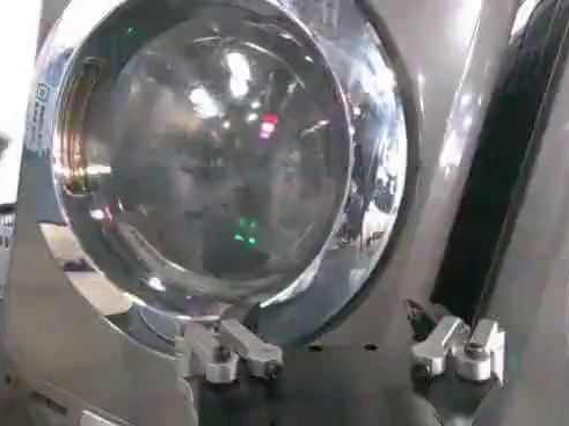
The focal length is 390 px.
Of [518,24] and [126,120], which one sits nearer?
[518,24]

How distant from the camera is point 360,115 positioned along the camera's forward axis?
0.482 metres

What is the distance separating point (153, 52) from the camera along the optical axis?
1.958 feet

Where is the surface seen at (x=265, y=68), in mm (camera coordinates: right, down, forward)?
(-25, -204, 550)

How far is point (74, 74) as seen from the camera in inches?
23.52

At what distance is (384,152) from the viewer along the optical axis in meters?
0.483

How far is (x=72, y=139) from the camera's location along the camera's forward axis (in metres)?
0.632

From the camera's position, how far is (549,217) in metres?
0.437

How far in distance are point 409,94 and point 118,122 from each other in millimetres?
451

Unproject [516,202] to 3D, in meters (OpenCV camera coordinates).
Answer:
(0.287, -0.014, 0.451)

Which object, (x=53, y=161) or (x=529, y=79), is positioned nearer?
(x=529, y=79)

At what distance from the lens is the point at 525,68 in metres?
0.433

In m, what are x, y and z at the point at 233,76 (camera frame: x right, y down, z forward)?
(-0.072, -0.196, 0.565)

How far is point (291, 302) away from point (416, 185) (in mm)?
237

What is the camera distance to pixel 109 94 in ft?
2.057

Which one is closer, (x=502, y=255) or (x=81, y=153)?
(x=502, y=255)

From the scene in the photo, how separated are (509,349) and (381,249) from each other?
20.5 centimetres

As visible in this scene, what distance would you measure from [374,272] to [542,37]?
0.351m

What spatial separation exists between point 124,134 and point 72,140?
0.079 m

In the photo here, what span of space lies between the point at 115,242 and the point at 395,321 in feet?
1.514

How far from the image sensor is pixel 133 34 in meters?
0.583
